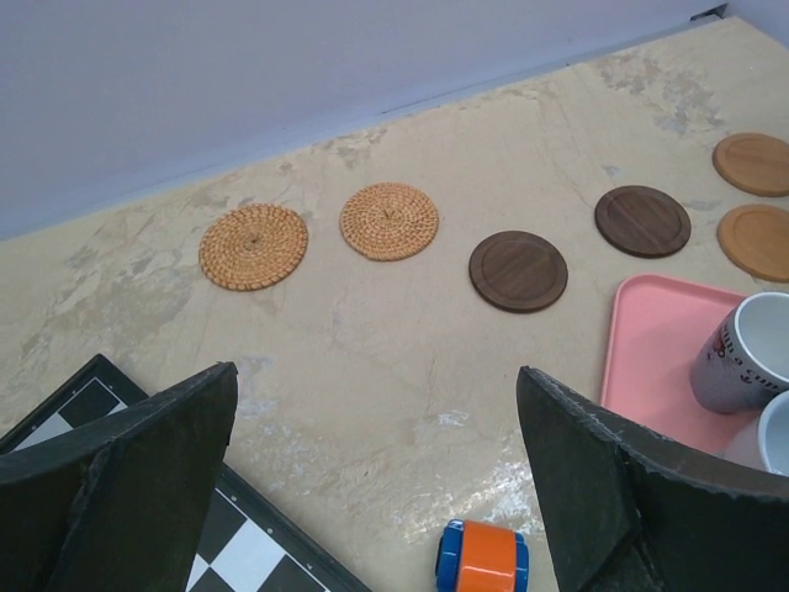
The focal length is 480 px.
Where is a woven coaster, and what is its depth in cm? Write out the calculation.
Position in the image: (253, 247)
Endpoints: (201, 264), (306, 229)
Size in pixels = sqrt((306 - 201)**2 + (264 - 229)**2) = 111 px
Physical size ~ 10.6 cm
Distance = focal length * physical size / size in pixels = 480 * 10.6 / 111 = 45.8 cm
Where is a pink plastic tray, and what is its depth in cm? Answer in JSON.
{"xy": [663, 317], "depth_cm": 41.6}
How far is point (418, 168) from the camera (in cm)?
52.7
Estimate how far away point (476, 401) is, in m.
0.385
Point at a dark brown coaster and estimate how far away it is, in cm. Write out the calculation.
Position in the image: (515, 268)
Endpoints: (470, 271), (567, 271)
Size in pixels = 567 - 470 = 97 px
Physical size ~ 8.9 cm
Distance = focal length * physical size / size in pixels = 480 * 8.9 / 97 = 44.0 cm
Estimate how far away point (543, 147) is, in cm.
53.7
